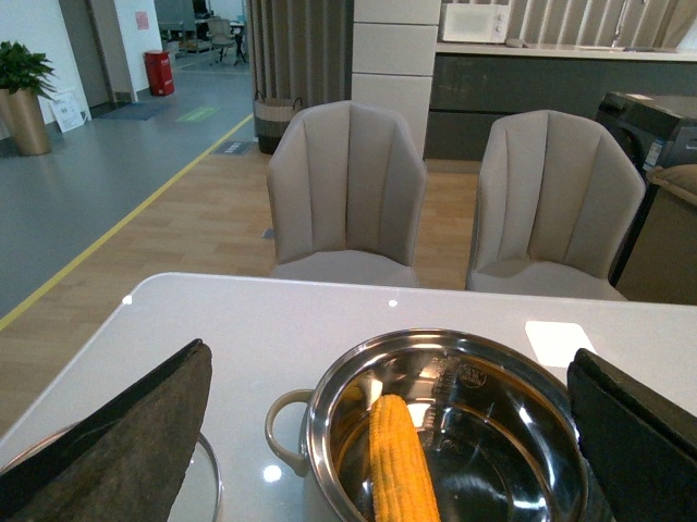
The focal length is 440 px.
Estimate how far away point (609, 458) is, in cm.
8.6
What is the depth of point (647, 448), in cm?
7.7
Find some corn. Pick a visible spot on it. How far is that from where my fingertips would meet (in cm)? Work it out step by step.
Where the fingertips would meet: pixel (385, 359), depth ≈ 10.2 cm
Corn: pixel (403, 488), depth ≈ 31.5 cm
Ahead = object depth - fingertip depth = 31.5 - 10.2 = 21.3 cm
Right of the fingertips ≈ 3.2 cm
Down from the fingertips ≈ 14.0 cm
Distance = sqrt(ahead^2 + right^2 + down^2) = sqrt(21.3^2 + 3.2^2 + 14.0^2) = 25.7 cm
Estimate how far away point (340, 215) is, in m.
1.473
